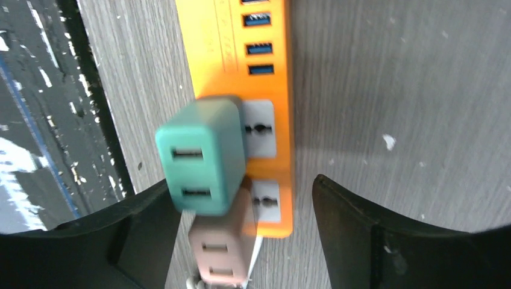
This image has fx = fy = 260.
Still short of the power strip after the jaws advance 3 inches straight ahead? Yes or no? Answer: no
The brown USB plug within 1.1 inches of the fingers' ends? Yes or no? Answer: no
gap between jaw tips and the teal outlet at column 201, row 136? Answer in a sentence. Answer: The Euclidean distance from the gripper fingertips to the teal outlet at column 201, row 136 is 2.4 inches.
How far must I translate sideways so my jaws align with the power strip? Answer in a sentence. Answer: The side offset from the fingertips to the power strip works out to 0.2 inches left.
